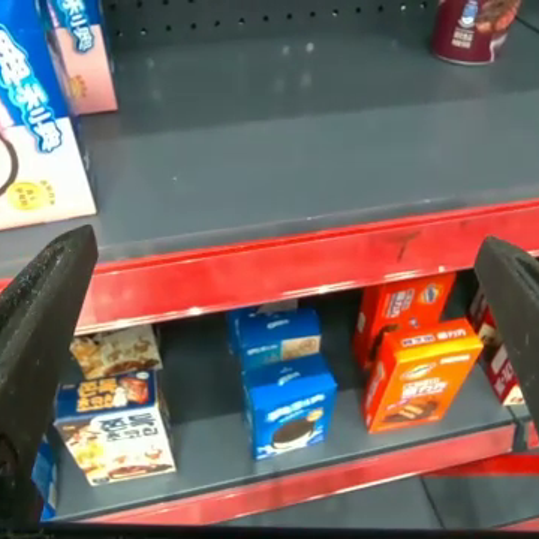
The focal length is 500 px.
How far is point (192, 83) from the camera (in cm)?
41.4
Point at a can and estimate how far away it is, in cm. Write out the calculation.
Location: (475, 21)
Edges: (434, 32), (506, 32)
Size in the image = 506 - 434 = 72 px
Real size ≈ 5.9 cm
Distance = focal length × real size / size in the image = 500 × 5.9 / 72 = 41.0 cm
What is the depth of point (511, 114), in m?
0.382
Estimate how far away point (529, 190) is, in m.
0.319
